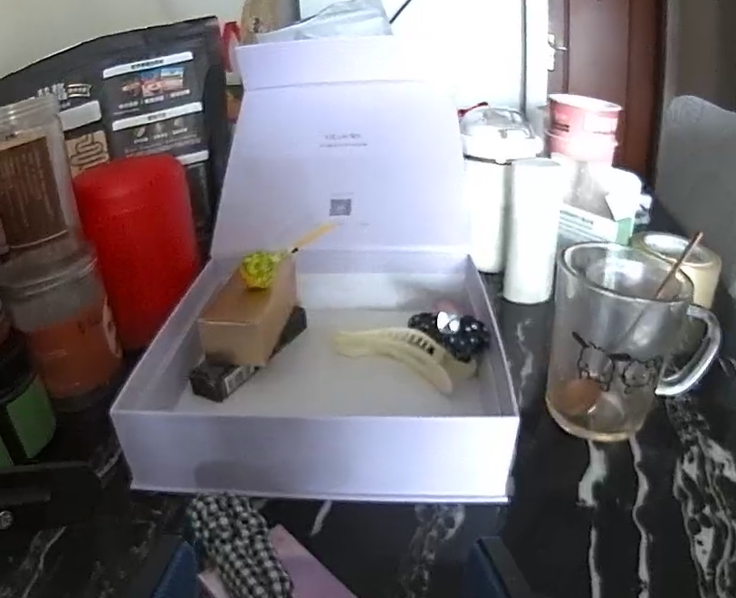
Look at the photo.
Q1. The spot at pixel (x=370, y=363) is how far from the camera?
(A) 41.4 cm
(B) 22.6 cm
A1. (A) 41.4 cm

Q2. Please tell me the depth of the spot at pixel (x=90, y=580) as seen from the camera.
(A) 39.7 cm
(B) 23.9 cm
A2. (B) 23.9 cm

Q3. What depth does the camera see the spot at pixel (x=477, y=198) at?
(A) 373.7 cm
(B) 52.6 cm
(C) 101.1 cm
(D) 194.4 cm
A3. (B) 52.6 cm

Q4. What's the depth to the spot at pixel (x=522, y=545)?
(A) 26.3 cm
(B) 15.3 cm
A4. (A) 26.3 cm

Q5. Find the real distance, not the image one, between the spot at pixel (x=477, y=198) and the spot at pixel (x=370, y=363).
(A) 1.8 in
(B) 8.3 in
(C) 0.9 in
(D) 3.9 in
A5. (B) 8.3 in

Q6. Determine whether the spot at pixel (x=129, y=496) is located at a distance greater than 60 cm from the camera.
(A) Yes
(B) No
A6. (B) No

